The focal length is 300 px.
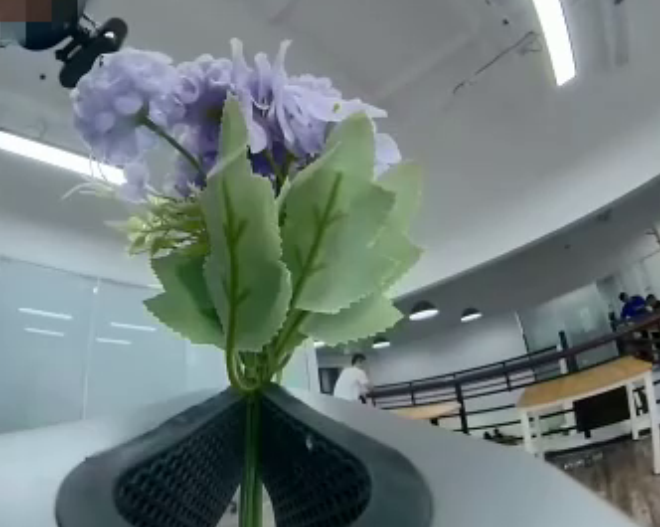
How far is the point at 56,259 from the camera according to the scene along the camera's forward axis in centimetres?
227.0

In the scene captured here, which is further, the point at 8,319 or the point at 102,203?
the point at 102,203

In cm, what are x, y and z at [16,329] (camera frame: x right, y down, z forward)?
(-276.1, 67.4, 177.8)

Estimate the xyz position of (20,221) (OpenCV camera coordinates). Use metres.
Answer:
(-3.121, -0.394, 2.040)

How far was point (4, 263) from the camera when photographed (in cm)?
183.2

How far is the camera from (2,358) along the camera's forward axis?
160.5 centimetres

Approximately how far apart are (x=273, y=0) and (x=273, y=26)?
0.720 ft

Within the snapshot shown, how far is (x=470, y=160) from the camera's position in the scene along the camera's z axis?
348.4cm

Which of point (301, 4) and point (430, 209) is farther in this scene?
point (430, 209)

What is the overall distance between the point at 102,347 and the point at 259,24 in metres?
3.312

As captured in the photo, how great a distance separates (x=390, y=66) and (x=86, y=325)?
153.61 inches

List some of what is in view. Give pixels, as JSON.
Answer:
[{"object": "flowers", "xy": [241, 144]}]

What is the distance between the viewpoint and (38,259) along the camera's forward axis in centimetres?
212.0

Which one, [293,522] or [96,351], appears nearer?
[293,522]

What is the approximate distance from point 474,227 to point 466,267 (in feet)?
1.495

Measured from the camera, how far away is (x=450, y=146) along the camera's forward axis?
3444mm

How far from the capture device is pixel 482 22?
2.171 meters

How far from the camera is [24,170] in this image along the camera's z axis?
1.834 m
